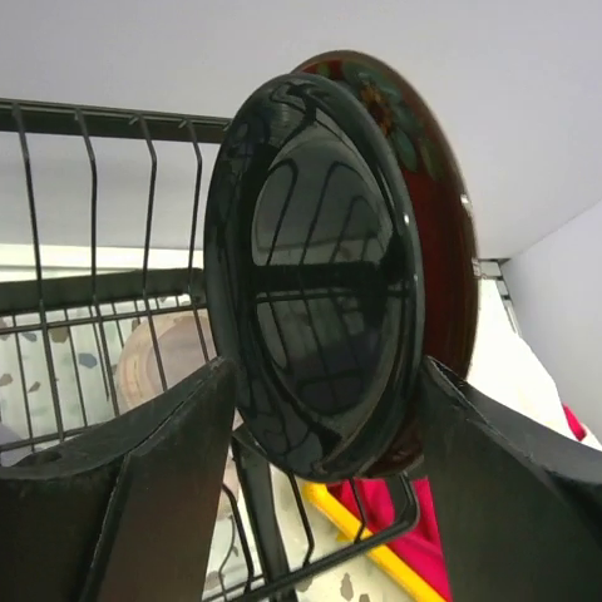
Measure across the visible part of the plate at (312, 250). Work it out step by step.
Physical size ≈ 14.0 cm
Opposite edges: (294, 75), (333, 481)
Size in the image = sqrt((333 - 294)^2 + (481 - 75)^2) = 408 px
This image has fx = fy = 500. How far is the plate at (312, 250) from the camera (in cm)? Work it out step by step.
Distance from the camera = focal length * physical size / size in the image = 500 * 14.0 / 408 = 17.2 cm
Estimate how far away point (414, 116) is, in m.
0.14
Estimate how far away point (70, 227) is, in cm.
41.4
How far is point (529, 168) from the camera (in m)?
0.49
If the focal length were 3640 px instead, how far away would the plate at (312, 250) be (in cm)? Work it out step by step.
Distance from the camera = focal length * physical size / size in the image = 3640 * 14.0 / 408 = 124.9 cm
